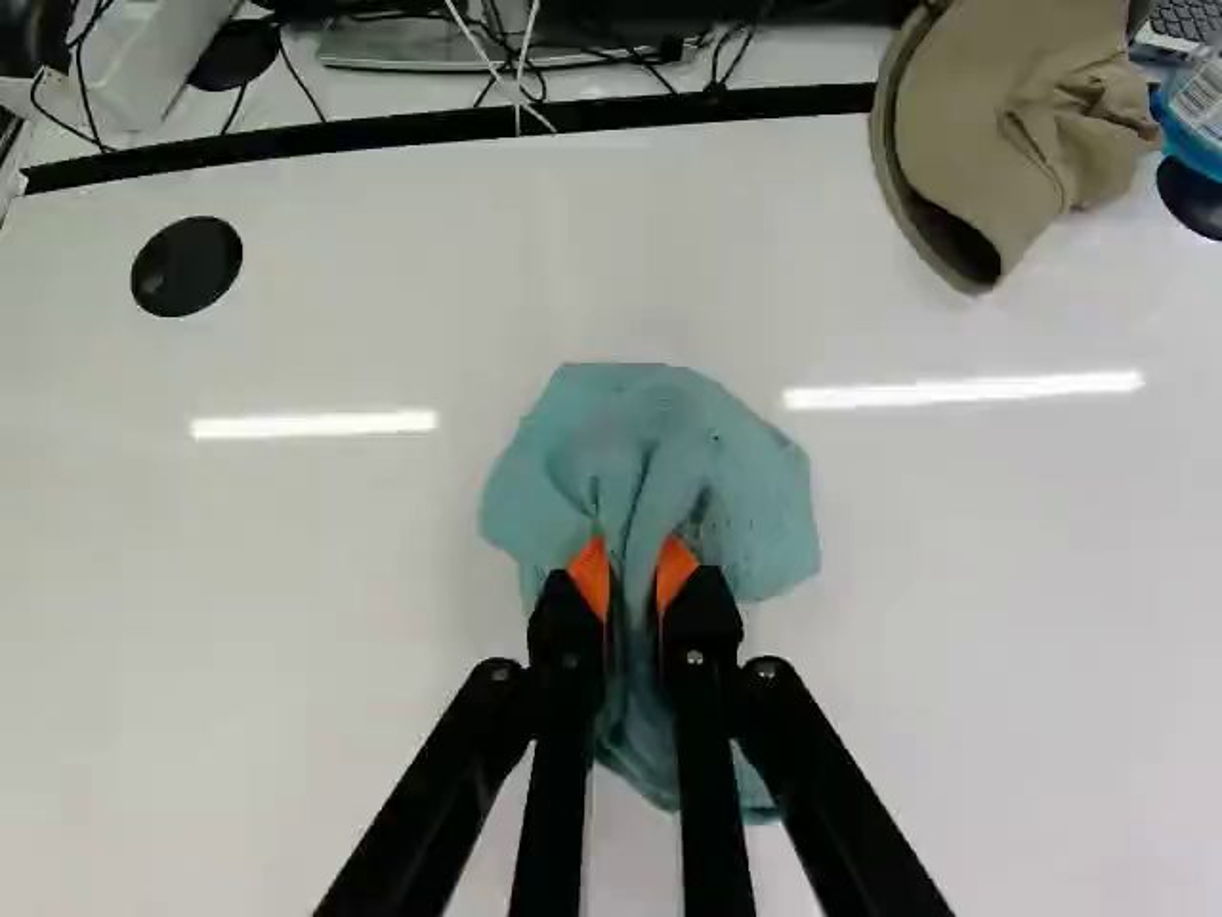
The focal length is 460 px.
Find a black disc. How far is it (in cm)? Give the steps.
Position in the image: (188, 262)
Endpoints: (144, 309), (228, 225)
Apparent span = √((228 - 144)² + (309 - 225)²) = 119 px
Physical span ≈ 8.7 cm
Depth = focal length × physical span / apparent span = 460 × 8.7 / 119 = 33.6 cm
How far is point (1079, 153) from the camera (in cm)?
32.3
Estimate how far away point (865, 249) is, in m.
0.345
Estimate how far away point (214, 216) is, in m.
0.346
